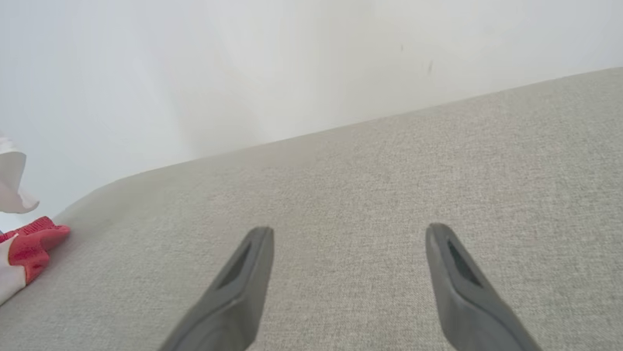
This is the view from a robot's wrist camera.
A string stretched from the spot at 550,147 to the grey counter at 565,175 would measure 3.6 centimetres.
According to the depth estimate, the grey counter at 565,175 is 21.2 centimetres from the camera.
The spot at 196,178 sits 46.9 centimetres from the camera.
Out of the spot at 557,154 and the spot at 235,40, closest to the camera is the spot at 557,154.
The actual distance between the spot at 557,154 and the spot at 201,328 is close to 24.6 centimetres.
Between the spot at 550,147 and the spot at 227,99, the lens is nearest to the spot at 550,147.
